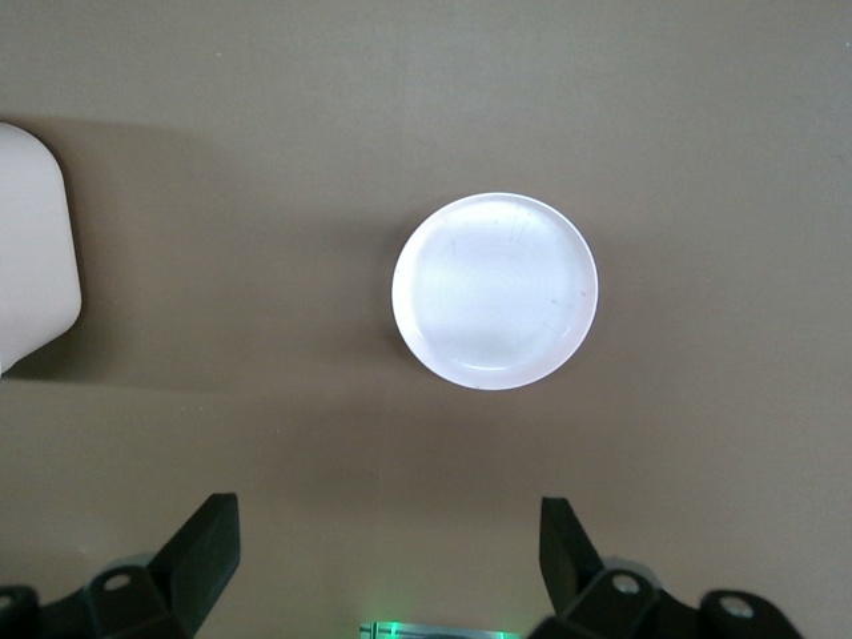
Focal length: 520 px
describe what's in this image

A round white dish sits on a plain grey-beige surface, with black gripper fingers at the bottom and part of a white rounded object at the left edge.

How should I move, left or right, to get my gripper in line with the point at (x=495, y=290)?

Right

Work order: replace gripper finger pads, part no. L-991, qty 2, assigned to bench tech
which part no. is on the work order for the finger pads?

The part number is L-991.

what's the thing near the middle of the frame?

a round white plate or shallow dish

